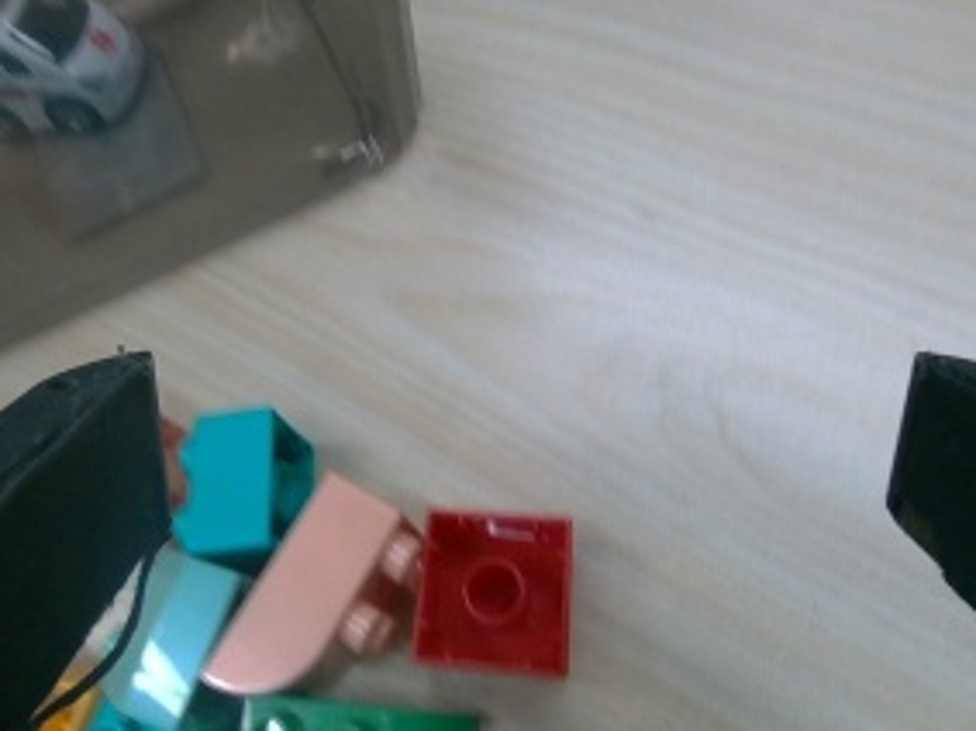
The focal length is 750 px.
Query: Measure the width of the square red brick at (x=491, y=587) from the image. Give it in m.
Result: 0.031 m
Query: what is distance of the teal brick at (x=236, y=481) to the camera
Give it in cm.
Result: 16.5 cm
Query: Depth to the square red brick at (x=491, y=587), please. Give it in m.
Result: 0.159 m
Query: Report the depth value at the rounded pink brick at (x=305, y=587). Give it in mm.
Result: 153 mm
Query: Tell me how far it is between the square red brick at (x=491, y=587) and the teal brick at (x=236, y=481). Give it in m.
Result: 0.060 m
